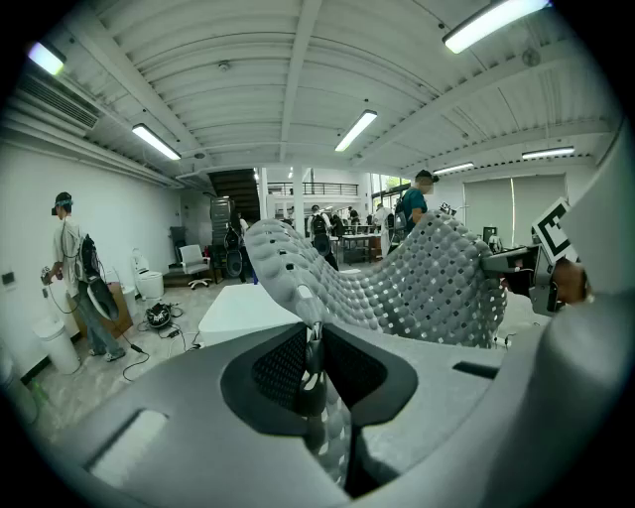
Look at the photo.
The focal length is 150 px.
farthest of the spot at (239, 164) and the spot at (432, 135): The spot at (239, 164).
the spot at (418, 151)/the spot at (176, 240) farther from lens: The spot at (176, 240).
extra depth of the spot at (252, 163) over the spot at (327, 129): 0.8 m.
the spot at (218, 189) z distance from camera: 3.7 m.
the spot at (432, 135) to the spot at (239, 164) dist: 4.2 m.
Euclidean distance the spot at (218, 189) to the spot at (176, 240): 1.9 m.
